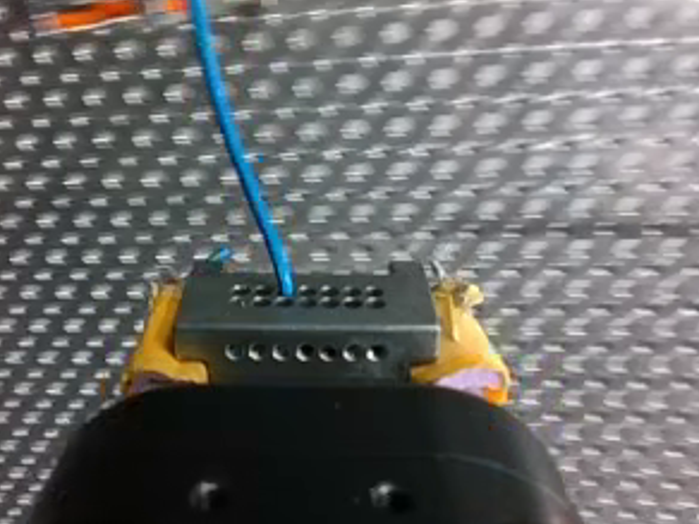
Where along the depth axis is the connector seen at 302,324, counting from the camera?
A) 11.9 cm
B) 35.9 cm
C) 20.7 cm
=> A
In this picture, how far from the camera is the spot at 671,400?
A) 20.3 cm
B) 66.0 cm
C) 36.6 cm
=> C
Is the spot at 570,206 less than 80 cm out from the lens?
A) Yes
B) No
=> A
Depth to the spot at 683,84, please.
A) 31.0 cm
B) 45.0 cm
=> A
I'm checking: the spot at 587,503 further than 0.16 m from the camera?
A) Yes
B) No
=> A
